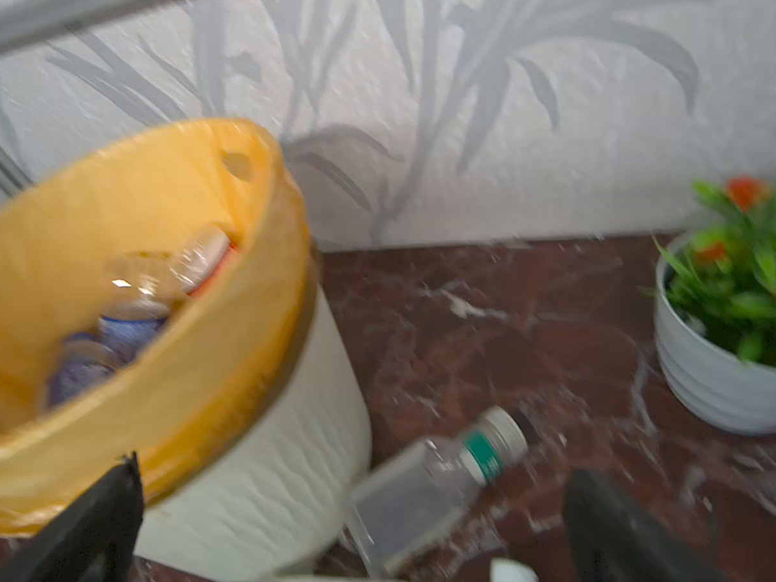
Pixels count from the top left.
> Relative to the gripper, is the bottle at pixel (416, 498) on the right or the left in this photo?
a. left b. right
b
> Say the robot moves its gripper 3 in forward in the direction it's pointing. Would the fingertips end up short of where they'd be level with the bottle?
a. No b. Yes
b
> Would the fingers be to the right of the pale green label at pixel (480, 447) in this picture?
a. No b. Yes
a
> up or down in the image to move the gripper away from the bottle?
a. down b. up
b
